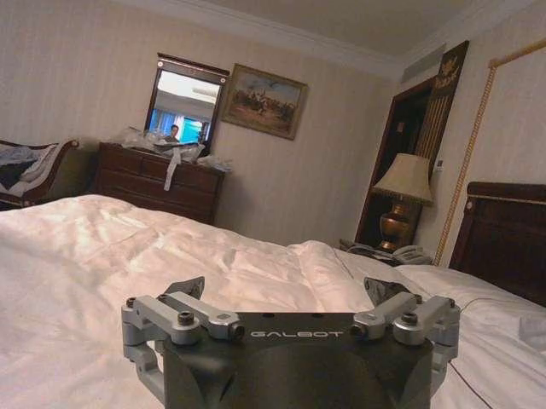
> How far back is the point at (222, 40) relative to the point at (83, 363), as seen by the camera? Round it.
3.0 m
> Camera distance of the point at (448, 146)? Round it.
2.5 m
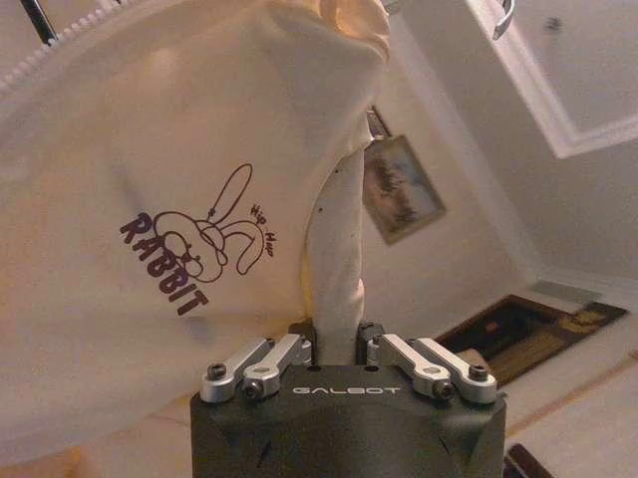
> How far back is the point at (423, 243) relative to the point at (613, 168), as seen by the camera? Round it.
1.4 m
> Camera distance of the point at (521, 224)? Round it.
3.6 m
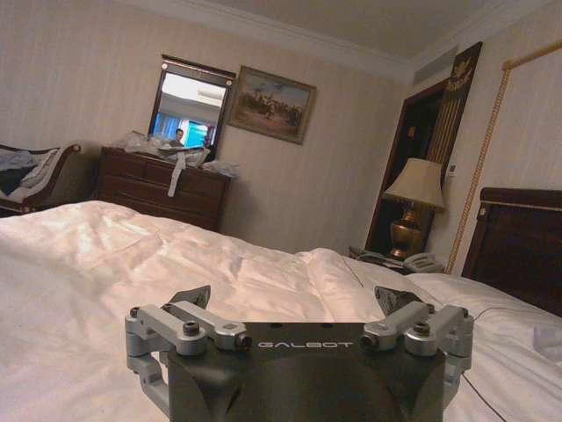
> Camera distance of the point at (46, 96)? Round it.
3.4 m
